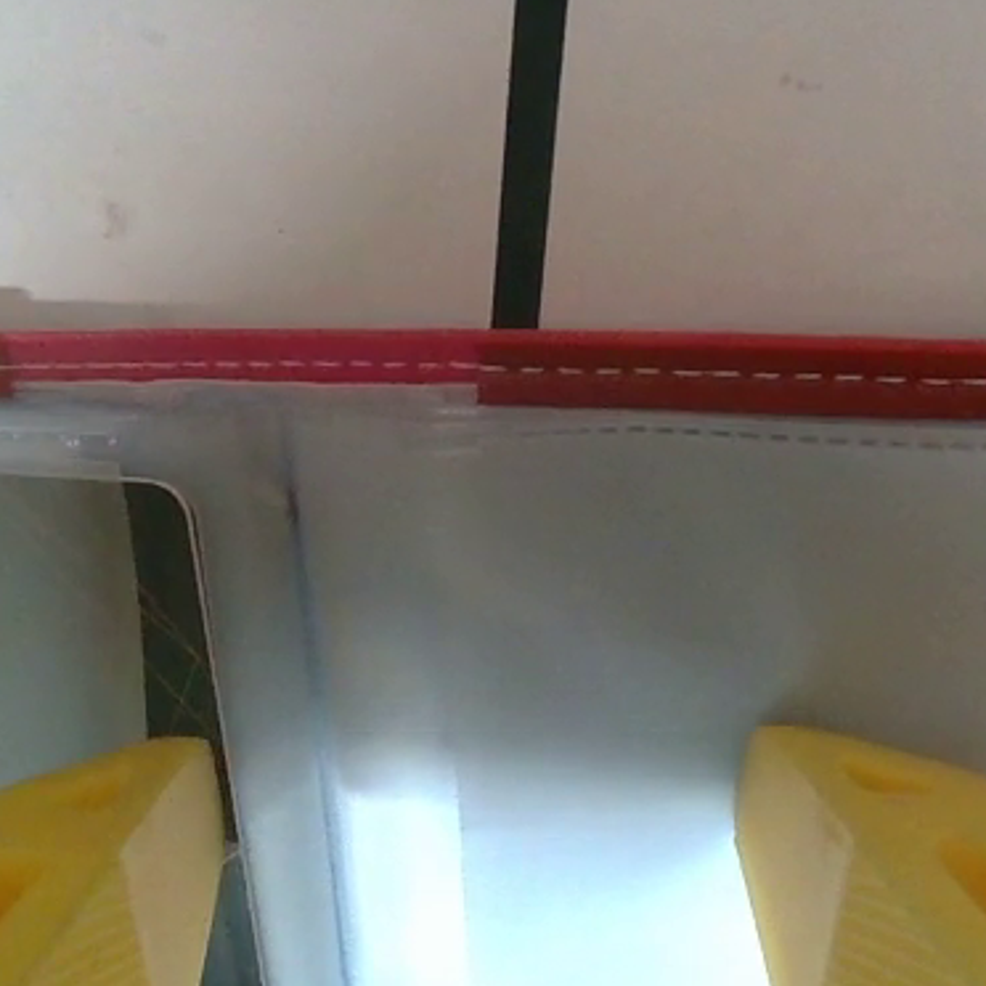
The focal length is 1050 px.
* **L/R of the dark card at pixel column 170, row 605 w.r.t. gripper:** Left
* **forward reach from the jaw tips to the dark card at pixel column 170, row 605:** 6 mm
